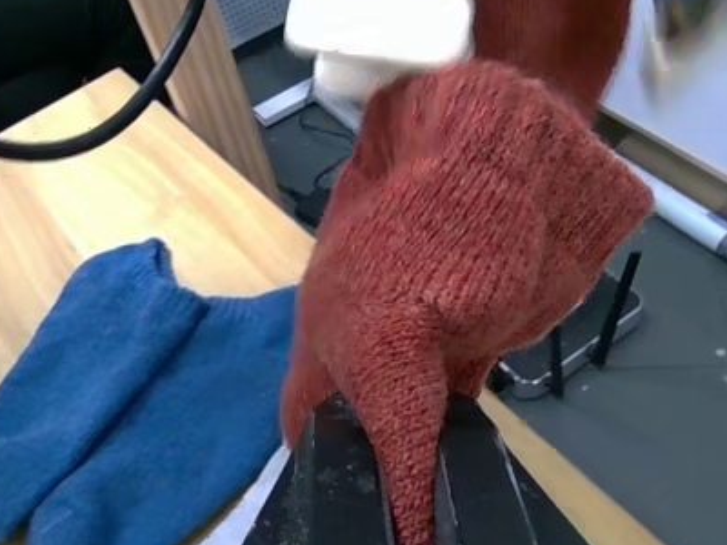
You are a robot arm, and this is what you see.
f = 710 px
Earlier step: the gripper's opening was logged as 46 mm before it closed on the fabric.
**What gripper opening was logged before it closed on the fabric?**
46 mm

**Please tell me the depth of the spot located at x=460, y=271 as seen from the camera. (in centimetres)**
8.0 centimeters

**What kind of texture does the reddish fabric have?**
Ribbed knit

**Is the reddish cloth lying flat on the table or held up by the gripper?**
Held up by the gripper

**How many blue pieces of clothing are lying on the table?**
One

